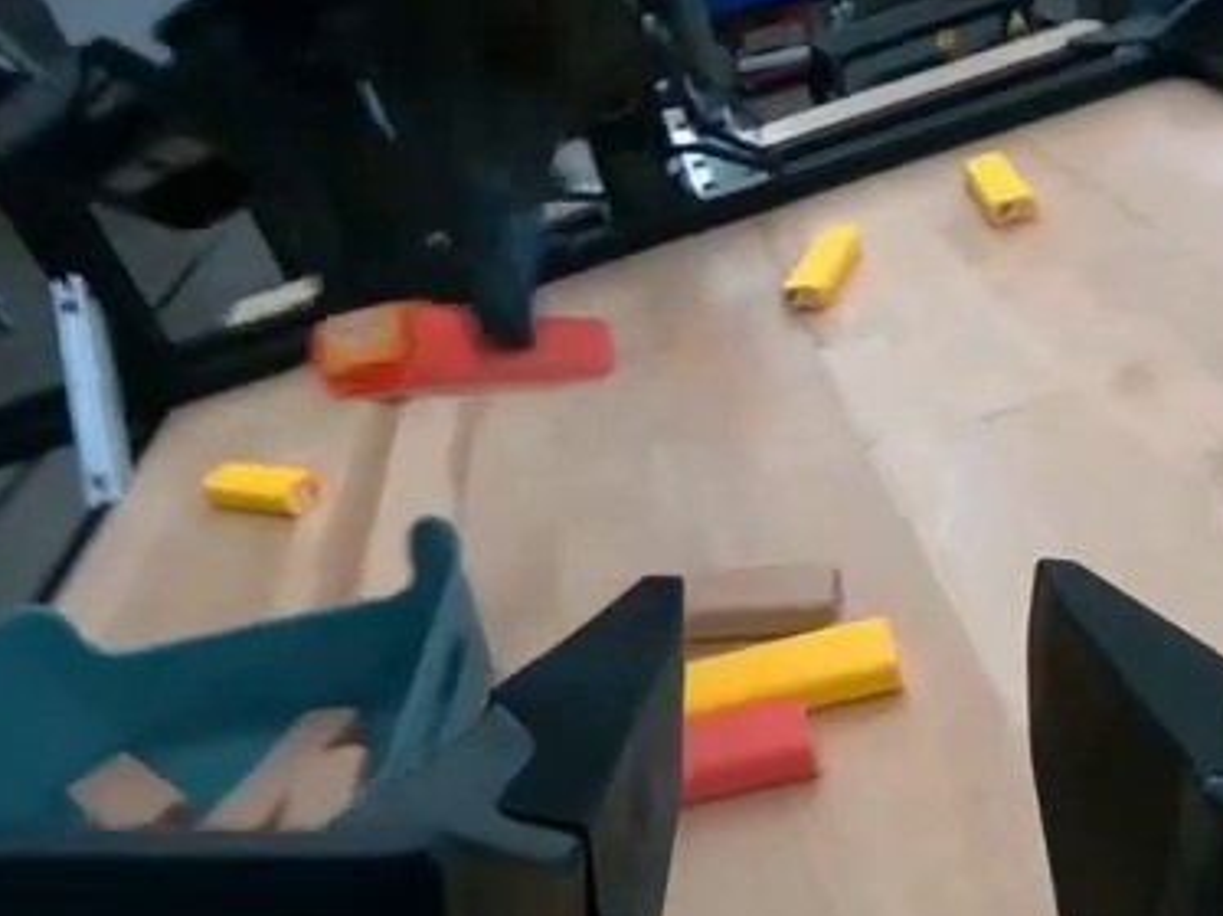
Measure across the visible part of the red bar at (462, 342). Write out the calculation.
Physical size ≈ 1.7 cm
Edge pixels: (460, 310), (467, 395)
Size in pixels = sqrt((467 - 460)^2 + (395 - 310)^2) = 85 px
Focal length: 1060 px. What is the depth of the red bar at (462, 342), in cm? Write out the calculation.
Depth = focal length * physical size / size in pixels = 1060 * 1.7 / 85 = 21.2 cm
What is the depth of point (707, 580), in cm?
39.3
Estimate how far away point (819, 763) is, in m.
0.321
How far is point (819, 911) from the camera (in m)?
0.282
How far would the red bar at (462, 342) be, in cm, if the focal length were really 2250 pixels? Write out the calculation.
Depth = focal length * physical size / size in pixels = 2250 * 1.7 / 85 = 45.0 cm
